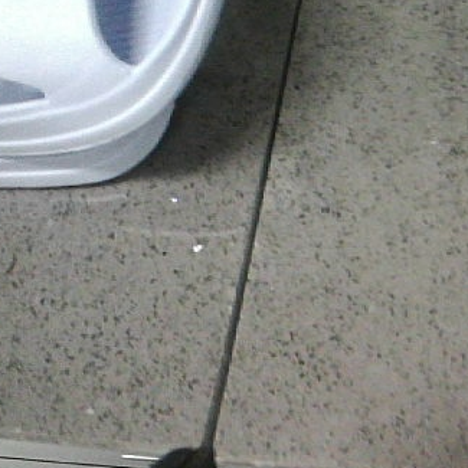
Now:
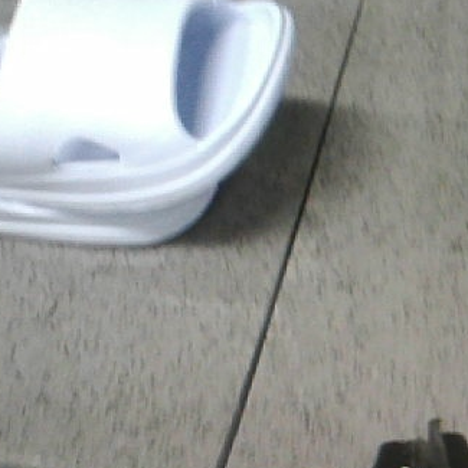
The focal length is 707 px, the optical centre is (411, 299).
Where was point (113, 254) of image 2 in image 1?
[69, 196]
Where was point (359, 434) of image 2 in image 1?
[358, 376]
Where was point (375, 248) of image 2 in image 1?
[363, 161]
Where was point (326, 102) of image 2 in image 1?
out of view
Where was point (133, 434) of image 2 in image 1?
[115, 396]
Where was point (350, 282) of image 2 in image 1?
[337, 207]
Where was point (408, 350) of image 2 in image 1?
[408, 280]
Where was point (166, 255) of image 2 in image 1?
[127, 192]
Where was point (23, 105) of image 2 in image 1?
out of view
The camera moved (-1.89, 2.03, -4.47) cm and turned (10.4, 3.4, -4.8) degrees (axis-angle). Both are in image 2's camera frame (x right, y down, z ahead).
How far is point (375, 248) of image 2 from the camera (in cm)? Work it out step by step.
In image 1: (363, 161)
Lens distortion: small
With the camera's turn undone = (363, 161) rotated by (-10.4, -3.4, 4.8) degrees = (328, 285)
Shift in x = 328 - 375 = -47 px
Pixels from centre = 328 - 411 = -83 px
Depth = (focal length * move right - pixels from centre * move ahead) / shift = (707 * (-1.89) - (-83) * (-4.47)) / (-47) = (-1336.23 - 371.01) / (-47) = -1707.24 / (-47) = 36.3 cm
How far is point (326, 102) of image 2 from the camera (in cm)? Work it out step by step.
In image 1: out of view, so can't triangulate
Depth by eye ≈ 42.0 cm
